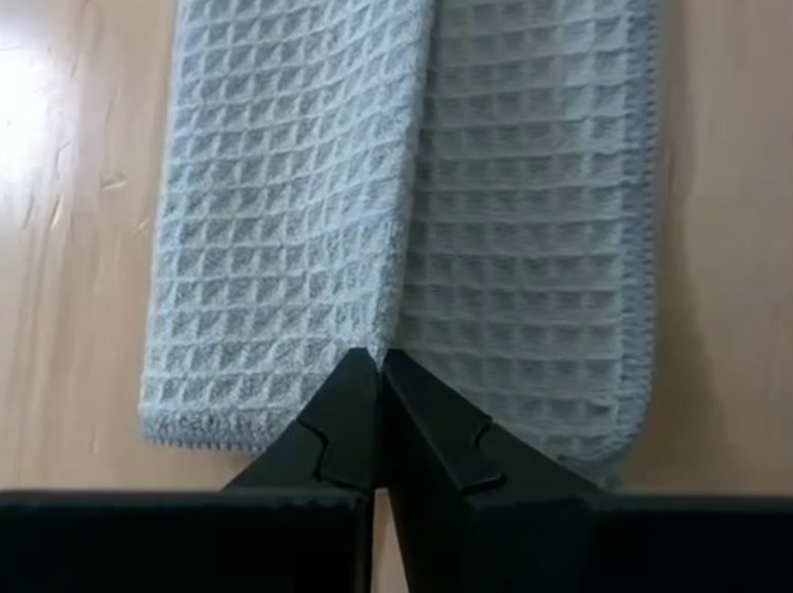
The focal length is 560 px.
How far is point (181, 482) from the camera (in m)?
0.156
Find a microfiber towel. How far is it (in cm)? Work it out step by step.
Pixel: (346, 226)
Opposite edges: (161, 192), (652, 226)
Size in pixels = √((652 − 161)² + (226 − 192)²) = 492 px
Real size ≈ 11.9 cm
Distance = focal length × real size / size in pixels = 560 × 11.9 / 492 = 13.5 cm
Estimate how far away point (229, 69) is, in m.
0.151
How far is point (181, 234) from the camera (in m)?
0.148
